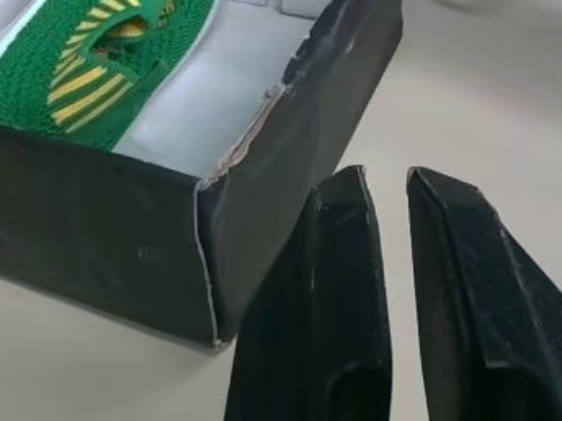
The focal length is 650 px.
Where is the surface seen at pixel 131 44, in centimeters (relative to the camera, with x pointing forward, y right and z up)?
(21.5, -5.0, 5.6)

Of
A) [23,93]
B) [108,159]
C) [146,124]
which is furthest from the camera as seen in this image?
[146,124]

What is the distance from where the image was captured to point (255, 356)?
6.7 cm

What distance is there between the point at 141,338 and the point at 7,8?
5.34 inches

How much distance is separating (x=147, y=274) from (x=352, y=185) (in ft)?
0.339

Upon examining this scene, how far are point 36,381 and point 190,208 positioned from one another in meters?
0.081

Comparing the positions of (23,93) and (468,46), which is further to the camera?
(468,46)

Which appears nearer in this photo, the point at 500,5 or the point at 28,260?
the point at 28,260

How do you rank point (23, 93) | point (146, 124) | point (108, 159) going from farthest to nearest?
1. point (146, 124)
2. point (23, 93)
3. point (108, 159)

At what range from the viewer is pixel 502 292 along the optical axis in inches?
2.63

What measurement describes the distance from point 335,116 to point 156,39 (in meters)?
0.068

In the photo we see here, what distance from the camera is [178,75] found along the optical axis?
0.275m

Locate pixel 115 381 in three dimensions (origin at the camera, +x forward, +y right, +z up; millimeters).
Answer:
(193, -47, -49)

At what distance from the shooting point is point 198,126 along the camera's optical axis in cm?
25.7

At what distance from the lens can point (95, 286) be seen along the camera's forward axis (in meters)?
0.192

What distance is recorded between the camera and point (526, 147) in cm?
24.4

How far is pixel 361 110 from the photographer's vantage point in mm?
257

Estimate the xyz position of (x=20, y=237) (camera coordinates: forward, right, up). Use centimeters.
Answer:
(19.0, -7.4, -0.7)

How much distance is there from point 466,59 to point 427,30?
27mm

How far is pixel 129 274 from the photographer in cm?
18.0

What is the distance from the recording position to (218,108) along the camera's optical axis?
0.263 m

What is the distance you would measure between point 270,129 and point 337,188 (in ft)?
0.304
